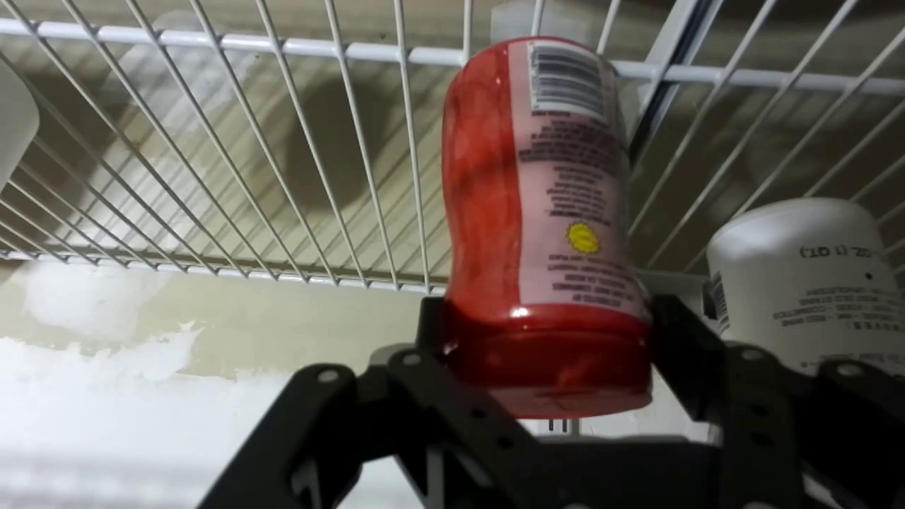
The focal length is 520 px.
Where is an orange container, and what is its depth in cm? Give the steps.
Position in the image: (484, 191)
Edge pixels: (449, 229), (624, 226)
Span in the image = √((624 - 449)² + (229 - 226)²) = 175 px
True span ≈ 5.5 cm
Depth = focal length · true span / span in the image = 520 · 5.5 / 175 = 16.3 cm
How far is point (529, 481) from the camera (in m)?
0.075
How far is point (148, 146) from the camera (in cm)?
27.5
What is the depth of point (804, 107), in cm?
20.9
